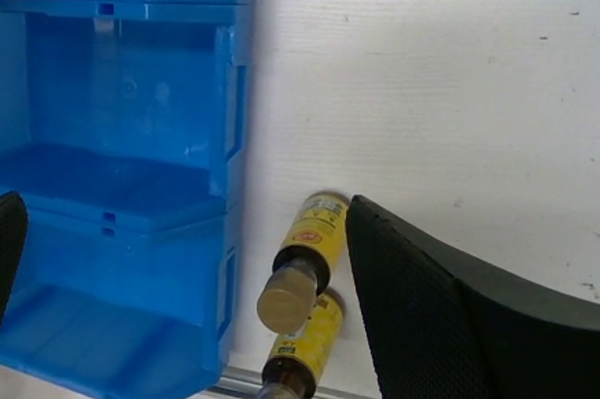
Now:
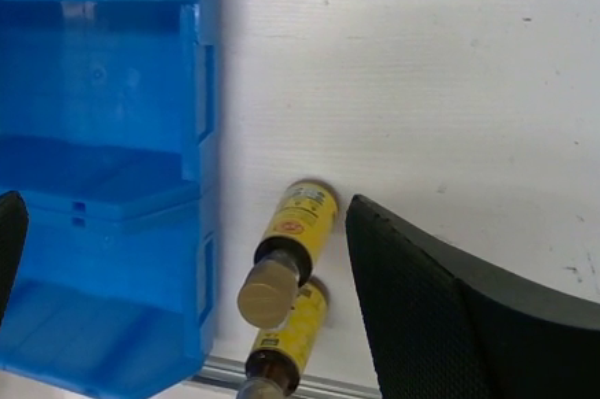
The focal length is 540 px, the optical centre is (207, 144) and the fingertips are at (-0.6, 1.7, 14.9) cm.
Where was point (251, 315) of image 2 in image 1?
[269, 320]
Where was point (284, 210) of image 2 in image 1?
[303, 220]
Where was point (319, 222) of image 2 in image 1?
[336, 233]
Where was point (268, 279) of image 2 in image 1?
[287, 285]
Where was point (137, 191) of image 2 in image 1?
[165, 204]
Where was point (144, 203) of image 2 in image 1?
[172, 216]
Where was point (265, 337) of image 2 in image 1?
[282, 346]
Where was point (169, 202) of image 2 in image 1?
[195, 216]
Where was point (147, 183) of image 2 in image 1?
[175, 196]
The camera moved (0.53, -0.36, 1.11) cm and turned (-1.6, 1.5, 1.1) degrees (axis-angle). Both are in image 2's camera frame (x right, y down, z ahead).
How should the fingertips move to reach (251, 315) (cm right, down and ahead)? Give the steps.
Same point in image 1: (269, 320)
Lens distortion: small
With the camera's turn undone = (269, 320) rotated by (1.6, -1.5, -1.1) degrees = (257, 302)
Disparity in y = 302 - 315 = -13 px
Pixels from centre = 302 - 144 = 158 px
Depth = (focal length * move down - pixels from centre * move ahead) / disparity = (540 * (-0.36) - 158 * 1.11) / (-13) = (-194.4 - 175.38) / (-13) = -369.78 / (-13) = 28.4 cm
Right of the camera = (x - centre x) * depth / focal length = (251 - 207) * 28.4 / 540 = 2.3 cm
Down from the camera = (y - centre y) * depth / focal length = (315 - 144) * 28.4 / 540 = 9.0 cm
Offset = (right, down, depth) - fingertips = (2.3, 9.0, 28.4) - (-0.6, 1.7, 14.9) = (2.9, 7.3, 13.5) cm
Between the fingers? no
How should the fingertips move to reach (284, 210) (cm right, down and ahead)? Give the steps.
Same point in image 1: (303, 220)
Lens distortion: small
With the camera's turn undone = (303, 220) rotated by (1.6, -1.5, -1.1) degrees = (289, 203)
Disparity in y = 203 - 210 = -7 px, too small to triangulate
Depth ≈ 36.5 cm
Right of the camera = (x - centre x) * depth / focal length = (284 - 207) * 36.5 / 540 = 5.2 cm
Down from the camera = (y - centre y) * depth / focal length = (210 - 144) * 36.5 / 540 = 4.5 cm
Offset = (right, down, depth) - fingertips = (5.2, 4.5, 36.5) - (-0.6, 1.7, 14.9) = (5.8, 2.8, 21.6) cm
Between the fingers? no
